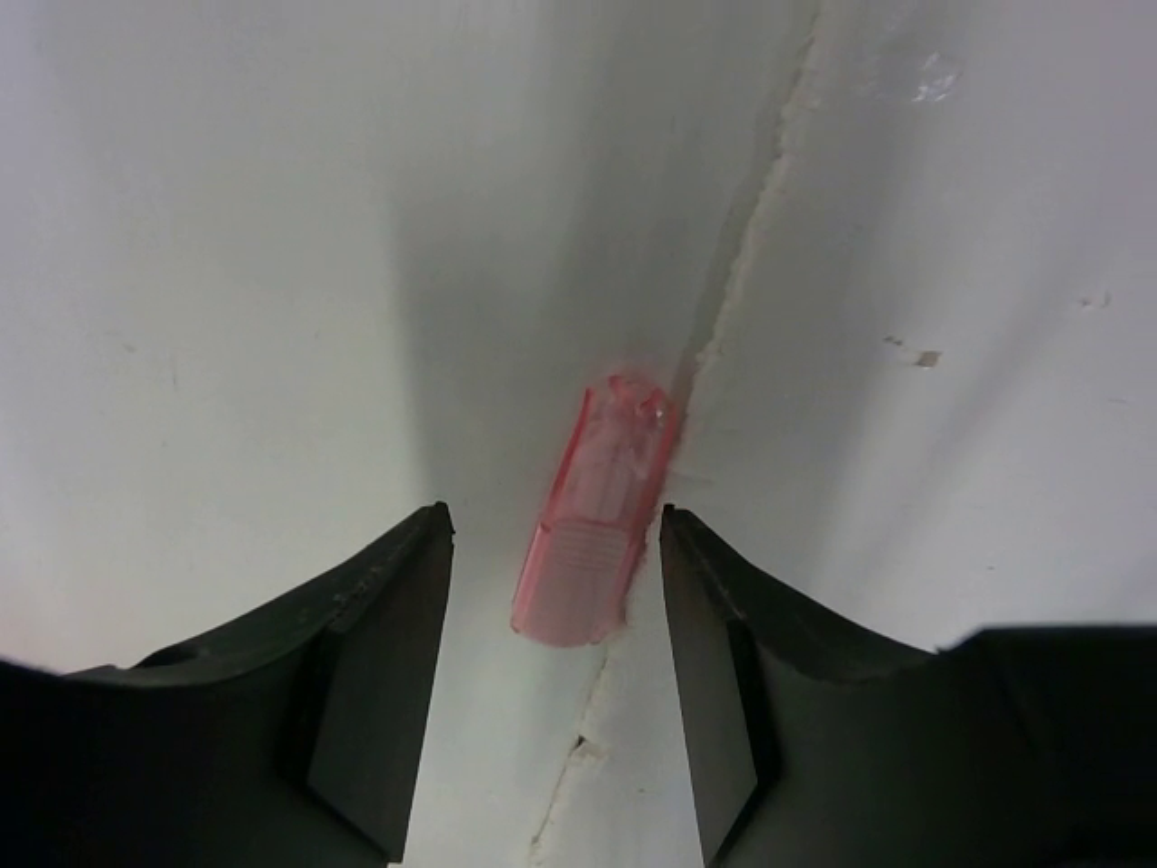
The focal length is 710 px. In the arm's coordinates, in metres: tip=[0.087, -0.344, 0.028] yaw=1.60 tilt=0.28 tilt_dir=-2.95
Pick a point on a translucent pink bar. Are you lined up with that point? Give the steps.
Translucent pink bar: pixel (584, 552)
Where the gripper would land: (559, 469)
Offset right in the picture ≈ 0.006 m
Offset up in the picture ≈ -0.024 m
Picture right, in the arm's axes = (cos(yaw), sin(yaw)) = (cos(1.60), sin(1.60)) = (-0.029, 1.000)
Picture up, in the arm's axes = (-sin(yaw), cos(yaw)) = (-1.000, -0.029)
Move = offset right × picture right + offset up × picture up = 0.006 × (-0.029, 1.000) + (-0.024) × (-1.000, -0.029) = (0.024, 0.007) m
New position = tip + move = (0.087, -0.344) + (0.024, 0.007) = (0.111, -0.337) m
Distance to move = √(0.024² + 0.007²) = 0.025 m
Lined up (within 0.02 m)? 0.025 ≥ 0.02, so no
